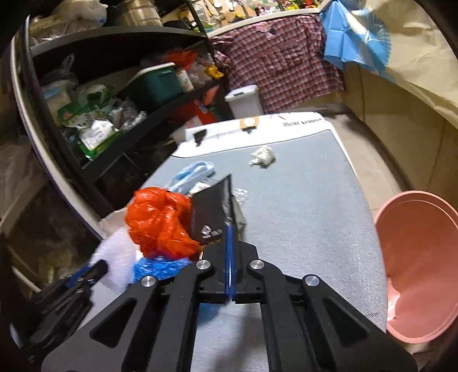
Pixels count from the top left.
Q: Can I get the width of the crumpled white tissue at (x=263, y=156)?
A: Approximately 1.9 inches
Q: Roughly how far is the crumpled white tissue at (x=263, y=156) from the red bag at (x=157, y=220) in the actual scene?
A: Approximately 8.6 inches
